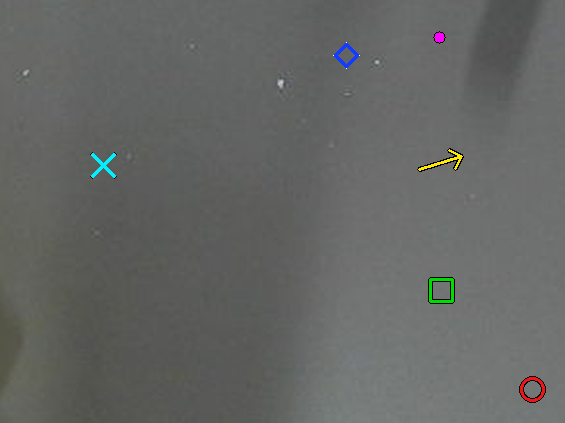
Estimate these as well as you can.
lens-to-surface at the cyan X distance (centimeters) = 35.1
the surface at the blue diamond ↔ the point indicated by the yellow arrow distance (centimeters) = 5.7
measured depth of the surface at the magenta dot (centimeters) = 32.8
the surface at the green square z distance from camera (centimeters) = 33.1
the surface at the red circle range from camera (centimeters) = 32.7
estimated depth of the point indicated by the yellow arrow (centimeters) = 32.8
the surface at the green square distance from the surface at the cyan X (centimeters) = 13.6
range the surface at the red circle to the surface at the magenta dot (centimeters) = 13.5
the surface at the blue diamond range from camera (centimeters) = 33.4
